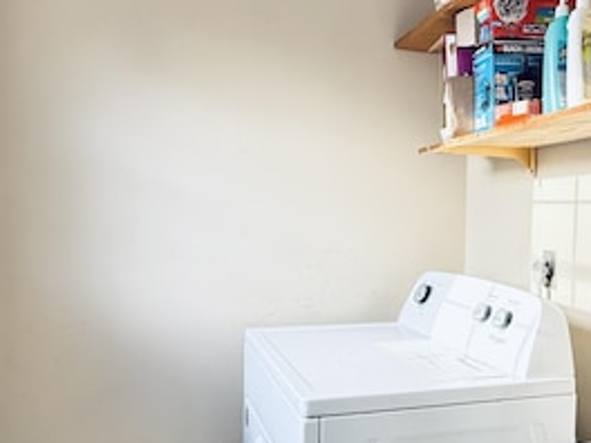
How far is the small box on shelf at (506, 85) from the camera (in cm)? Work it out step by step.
Edges: (489, 41), (489, 128)
True span ~ 21.8 cm
Span in pixels = 128 - 41 = 87 px
Focal length ~ 630 px
Distance from the camera = focal length * true span / span in pixels = 630 * 21.8 / 87 = 157.9 cm
